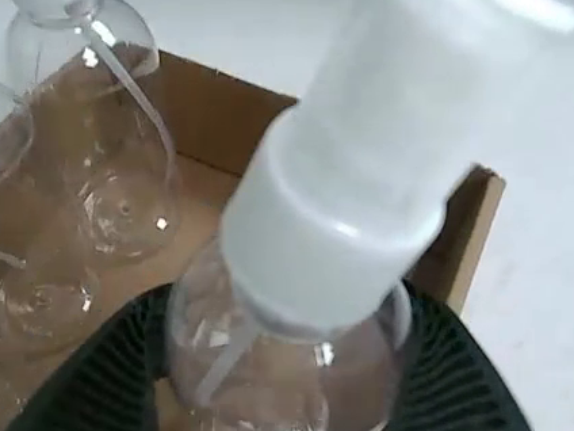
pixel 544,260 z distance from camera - 242 mm
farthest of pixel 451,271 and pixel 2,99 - pixel 451,271
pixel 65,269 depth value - 219 mm
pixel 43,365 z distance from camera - 201 mm
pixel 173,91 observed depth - 235 mm
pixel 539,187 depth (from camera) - 265 mm
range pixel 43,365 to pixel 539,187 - 209 mm
